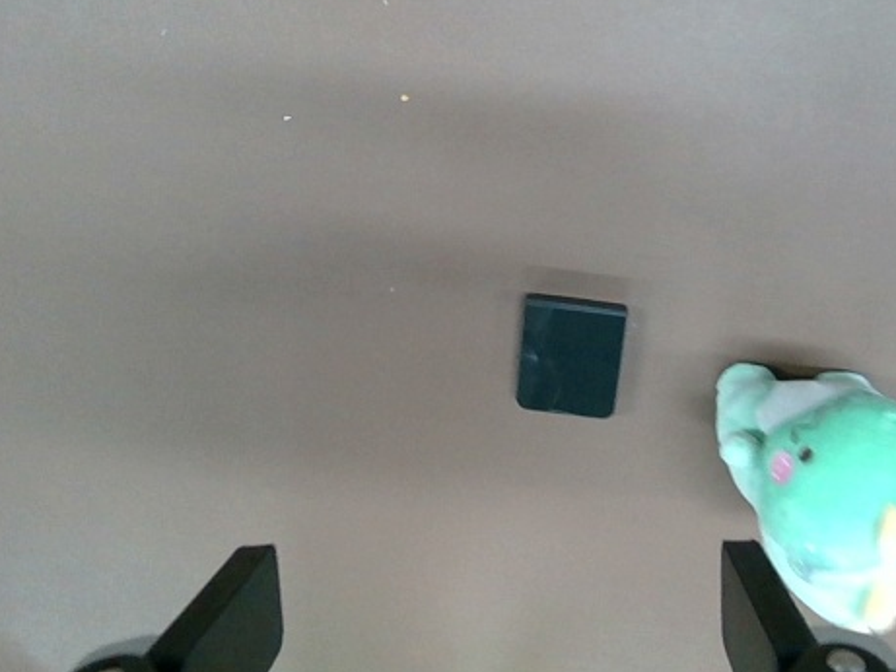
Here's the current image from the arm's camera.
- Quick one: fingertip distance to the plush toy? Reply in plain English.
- 0.255 m, roughly.
